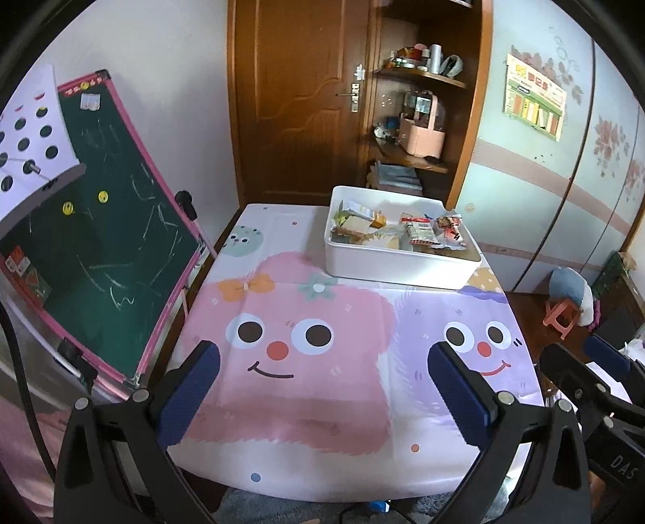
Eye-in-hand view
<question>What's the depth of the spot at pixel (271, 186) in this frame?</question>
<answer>169.8 centimeters</answer>
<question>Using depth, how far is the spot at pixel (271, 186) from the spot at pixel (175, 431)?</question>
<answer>180.2 centimeters</answer>
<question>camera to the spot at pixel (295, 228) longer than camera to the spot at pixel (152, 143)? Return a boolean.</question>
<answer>False</answer>
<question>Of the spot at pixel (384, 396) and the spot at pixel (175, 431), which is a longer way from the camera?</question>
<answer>The spot at pixel (384, 396)</answer>
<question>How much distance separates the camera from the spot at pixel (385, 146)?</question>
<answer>109.1 centimeters</answer>
